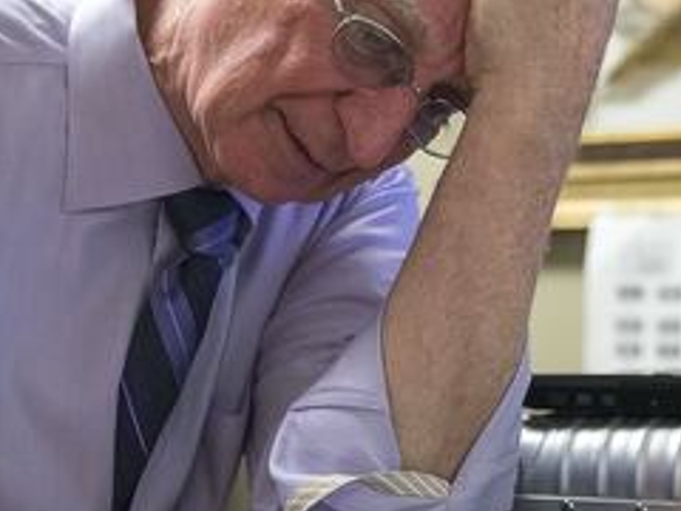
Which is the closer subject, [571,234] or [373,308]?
[373,308]

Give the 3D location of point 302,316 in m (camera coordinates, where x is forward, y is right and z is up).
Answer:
(1.08, -0.03, -0.04)

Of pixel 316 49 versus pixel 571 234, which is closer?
pixel 316 49

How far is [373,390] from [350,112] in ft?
0.55

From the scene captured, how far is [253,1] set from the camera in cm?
97

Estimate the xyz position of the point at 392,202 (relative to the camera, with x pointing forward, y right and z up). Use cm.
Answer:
(118, 4, 4)

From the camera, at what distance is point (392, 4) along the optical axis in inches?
36.7

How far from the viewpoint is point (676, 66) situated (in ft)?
5.22

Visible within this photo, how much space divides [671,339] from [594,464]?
0.66m

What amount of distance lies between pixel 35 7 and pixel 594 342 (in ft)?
2.54

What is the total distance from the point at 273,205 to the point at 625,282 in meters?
0.63

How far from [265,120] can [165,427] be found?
20cm

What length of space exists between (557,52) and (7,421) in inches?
15.6

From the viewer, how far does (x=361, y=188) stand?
1172 millimetres

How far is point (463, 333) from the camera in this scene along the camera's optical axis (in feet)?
3.12

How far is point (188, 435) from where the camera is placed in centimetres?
101

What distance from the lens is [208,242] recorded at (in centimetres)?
102

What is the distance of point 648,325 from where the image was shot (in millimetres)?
1589

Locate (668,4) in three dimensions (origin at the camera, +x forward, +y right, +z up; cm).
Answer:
(160, 33, 25)

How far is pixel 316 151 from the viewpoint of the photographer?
97cm

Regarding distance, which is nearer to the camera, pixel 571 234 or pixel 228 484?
pixel 228 484
